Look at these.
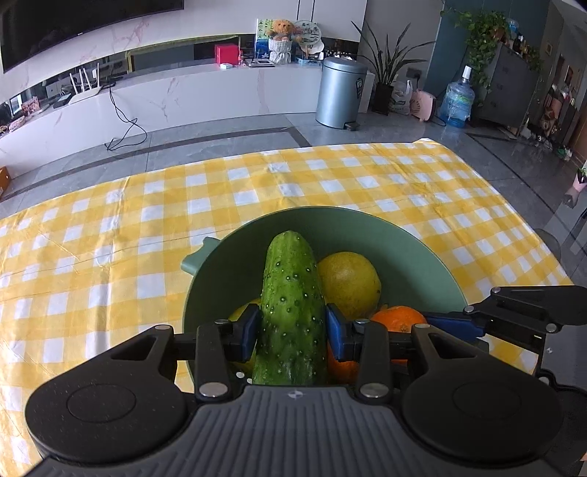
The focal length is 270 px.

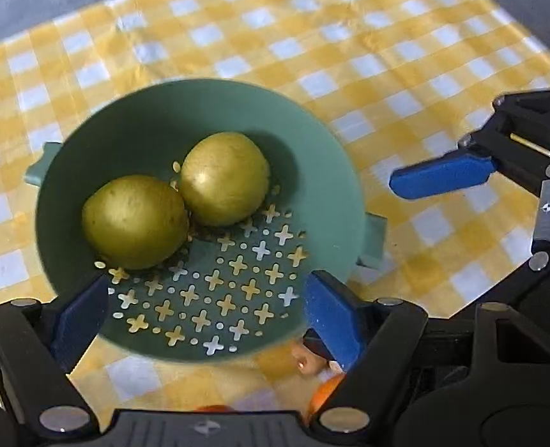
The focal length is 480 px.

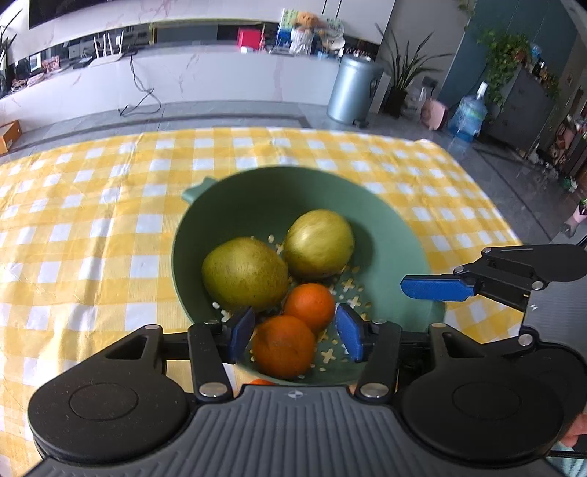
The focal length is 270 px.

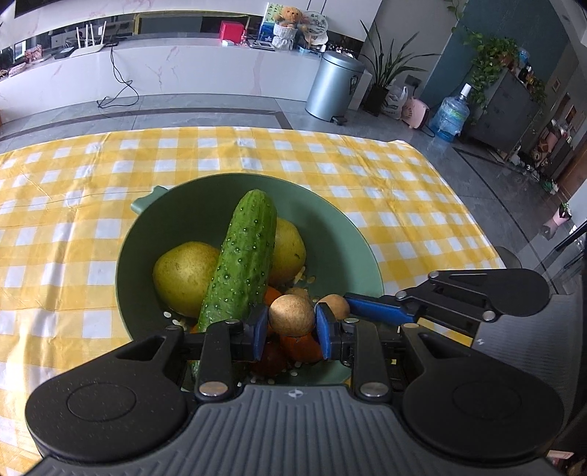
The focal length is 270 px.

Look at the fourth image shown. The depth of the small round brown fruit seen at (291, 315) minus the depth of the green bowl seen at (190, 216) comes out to -8.5 cm.
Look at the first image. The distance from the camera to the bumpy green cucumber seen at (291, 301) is 12.5 cm.
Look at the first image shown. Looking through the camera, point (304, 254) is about 15.1 cm away.
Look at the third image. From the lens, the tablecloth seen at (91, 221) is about 25.3 cm away.
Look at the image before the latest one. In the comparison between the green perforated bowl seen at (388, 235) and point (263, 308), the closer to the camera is point (263, 308).
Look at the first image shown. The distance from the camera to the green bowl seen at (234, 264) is 19.1 cm.
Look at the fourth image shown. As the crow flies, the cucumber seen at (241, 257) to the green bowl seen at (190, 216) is 7.8 cm.
